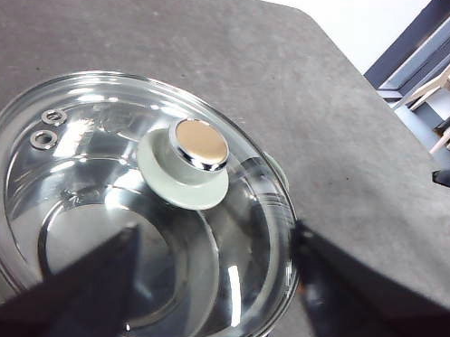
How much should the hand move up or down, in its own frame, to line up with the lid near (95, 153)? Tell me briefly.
It's 54 mm down.
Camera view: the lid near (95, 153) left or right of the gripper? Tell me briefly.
Left, no doubt.
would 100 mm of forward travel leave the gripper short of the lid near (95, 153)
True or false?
True
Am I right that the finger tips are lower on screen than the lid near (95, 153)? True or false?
True.
